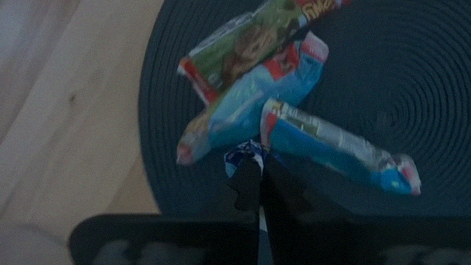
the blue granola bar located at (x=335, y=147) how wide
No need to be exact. Around 3 cm.
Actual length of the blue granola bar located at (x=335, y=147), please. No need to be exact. Around 12 cm.
